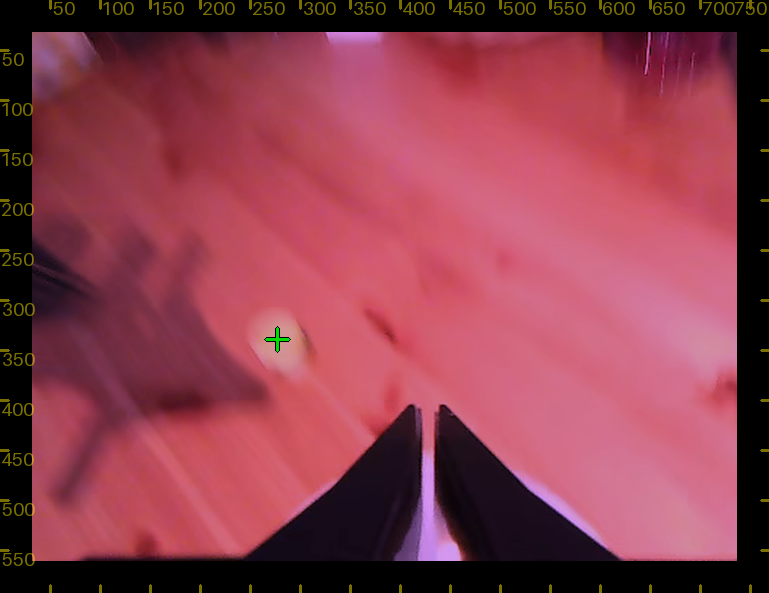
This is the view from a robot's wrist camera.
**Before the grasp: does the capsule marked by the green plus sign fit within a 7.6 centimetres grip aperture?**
Yep.

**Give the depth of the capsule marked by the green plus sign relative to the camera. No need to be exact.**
43 centimetres, roughly.

